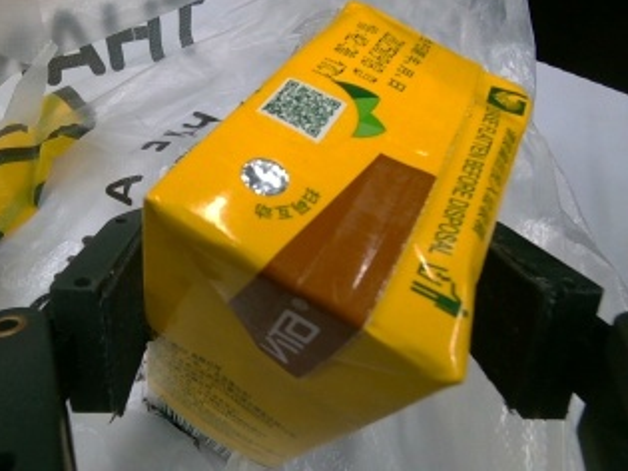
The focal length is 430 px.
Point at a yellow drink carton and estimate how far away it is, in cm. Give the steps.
Position in the image: (312, 240)
Edge pixels: (176, 166), (472, 314)
Apparent span = sqrt((472 - 176)^2 + (314 - 166)^2) = 331 px
Real span: about 3.4 cm
Depth = focal length * real span / apparent span = 430 * 3.4 / 331 = 4.4 cm
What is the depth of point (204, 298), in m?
0.054
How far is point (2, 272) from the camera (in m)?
0.150
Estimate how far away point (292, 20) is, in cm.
23.3
